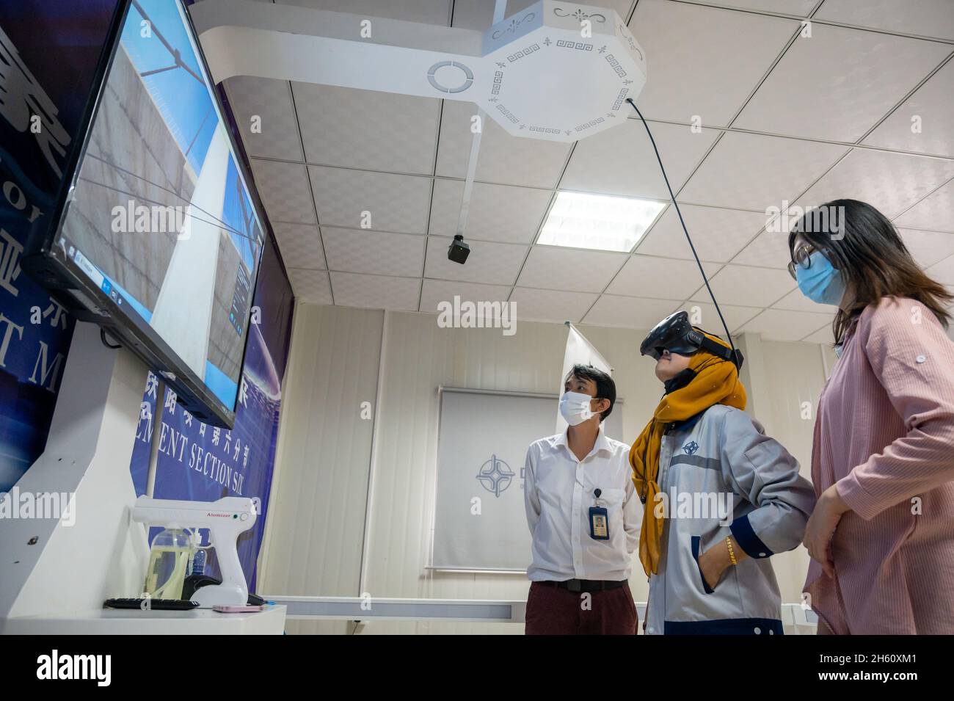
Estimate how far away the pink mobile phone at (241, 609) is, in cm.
119.7
